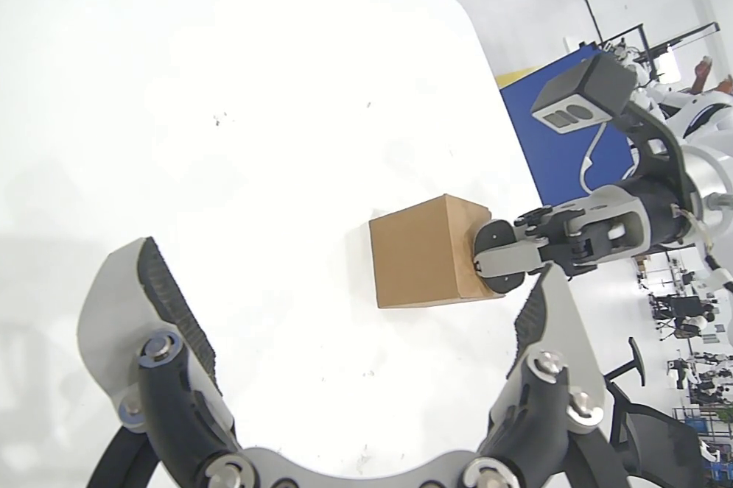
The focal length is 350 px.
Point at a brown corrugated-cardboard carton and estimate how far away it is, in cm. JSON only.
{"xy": [422, 246], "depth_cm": 28.5}
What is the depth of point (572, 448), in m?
0.076
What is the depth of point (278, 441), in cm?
21.8
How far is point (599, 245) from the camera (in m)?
0.240
